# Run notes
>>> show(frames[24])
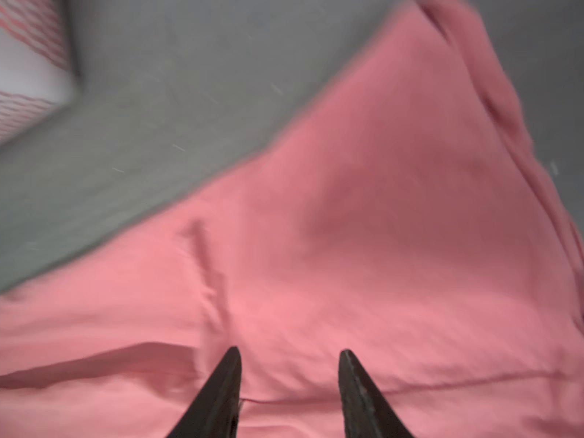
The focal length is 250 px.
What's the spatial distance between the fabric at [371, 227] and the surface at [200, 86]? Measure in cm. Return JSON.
{"value_cm": 15.8}
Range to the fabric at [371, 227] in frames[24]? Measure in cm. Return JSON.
{"value_cm": 14.9}
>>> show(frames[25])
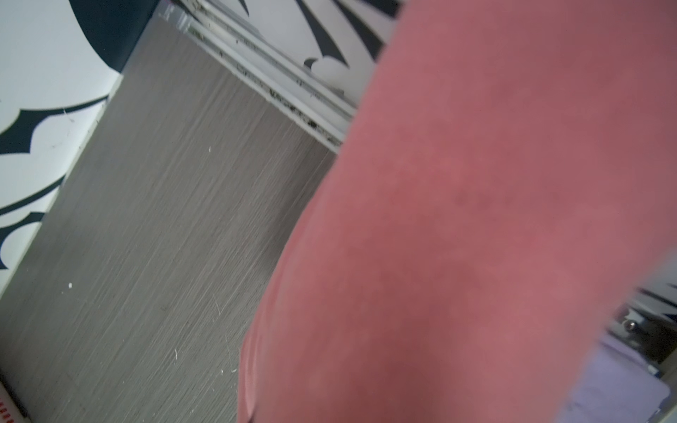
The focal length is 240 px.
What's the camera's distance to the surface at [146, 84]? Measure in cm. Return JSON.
{"value_cm": 35.4}
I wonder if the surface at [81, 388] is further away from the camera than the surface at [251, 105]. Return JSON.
{"value": true}
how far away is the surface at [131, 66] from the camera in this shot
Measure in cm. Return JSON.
{"value_cm": 36.3}
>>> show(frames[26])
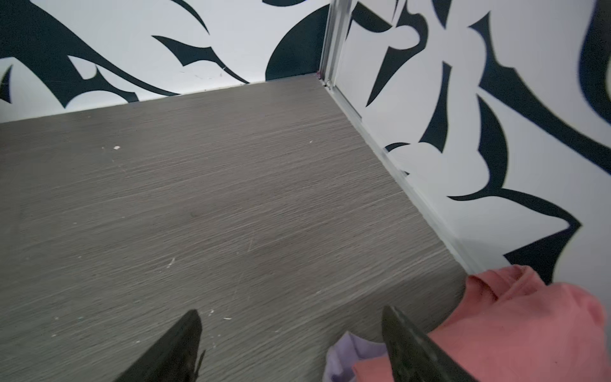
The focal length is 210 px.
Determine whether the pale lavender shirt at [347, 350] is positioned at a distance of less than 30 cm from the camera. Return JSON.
{"value": true}
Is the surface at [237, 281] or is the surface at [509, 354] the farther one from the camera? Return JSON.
{"value": "surface at [237, 281]"}
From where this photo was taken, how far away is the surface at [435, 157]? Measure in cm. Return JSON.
{"value_cm": 34.2}
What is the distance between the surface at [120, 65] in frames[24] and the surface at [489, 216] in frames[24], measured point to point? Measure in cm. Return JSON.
{"value_cm": 29.1}
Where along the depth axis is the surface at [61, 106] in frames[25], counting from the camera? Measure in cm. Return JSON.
{"value_cm": 34.1}
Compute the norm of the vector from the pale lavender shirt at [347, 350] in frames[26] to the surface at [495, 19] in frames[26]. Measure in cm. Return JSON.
{"value_cm": 36.6}
